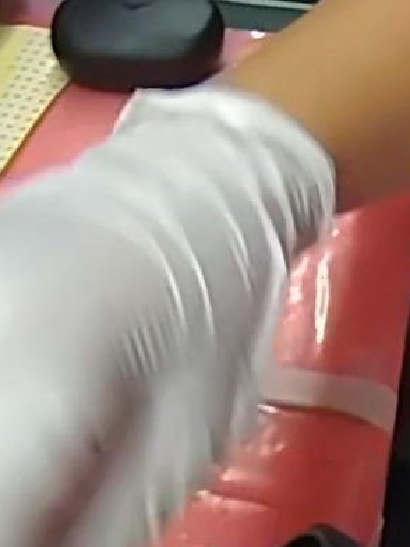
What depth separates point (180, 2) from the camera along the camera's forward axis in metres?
0.43

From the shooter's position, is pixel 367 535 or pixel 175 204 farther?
pixel 367 535

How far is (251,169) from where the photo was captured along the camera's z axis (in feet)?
0.62

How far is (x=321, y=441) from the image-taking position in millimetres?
312

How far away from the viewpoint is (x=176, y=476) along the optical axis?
0.521 feet

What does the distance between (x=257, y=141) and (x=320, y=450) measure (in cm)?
15.4

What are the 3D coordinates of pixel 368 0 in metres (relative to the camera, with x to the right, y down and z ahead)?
(0.051, -0.085, 0.260)

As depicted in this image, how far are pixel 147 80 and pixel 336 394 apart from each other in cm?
19.3

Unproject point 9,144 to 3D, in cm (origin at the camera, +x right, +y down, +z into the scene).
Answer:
(-9.3, -6.2, 41.4)

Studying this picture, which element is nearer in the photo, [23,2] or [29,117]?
[29,117]

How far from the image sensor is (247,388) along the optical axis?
169mm

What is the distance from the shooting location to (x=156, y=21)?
41.9cm

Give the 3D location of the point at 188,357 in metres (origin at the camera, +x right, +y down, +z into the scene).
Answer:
(-0.003, 0.015, 0.156)

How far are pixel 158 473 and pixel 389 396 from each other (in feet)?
0.62

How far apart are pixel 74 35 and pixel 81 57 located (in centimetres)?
1.1

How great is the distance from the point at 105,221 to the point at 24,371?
41mm

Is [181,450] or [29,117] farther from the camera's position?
[29,117]

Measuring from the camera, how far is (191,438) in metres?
0.16

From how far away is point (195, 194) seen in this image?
175 millimetres

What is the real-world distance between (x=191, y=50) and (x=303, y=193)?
246mm

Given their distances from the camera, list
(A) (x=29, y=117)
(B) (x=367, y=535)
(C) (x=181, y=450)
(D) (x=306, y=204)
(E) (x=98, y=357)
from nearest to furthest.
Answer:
1. (E) (x=98, y=357)
2. (C) (x=181, y=450)
3. (D) (x=306, y=204)
4. (B) (x=367, y=535)
5. (A) (x=29, y=117)

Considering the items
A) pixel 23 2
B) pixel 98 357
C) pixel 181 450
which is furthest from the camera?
pixel 23 2

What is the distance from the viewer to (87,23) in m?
0.42
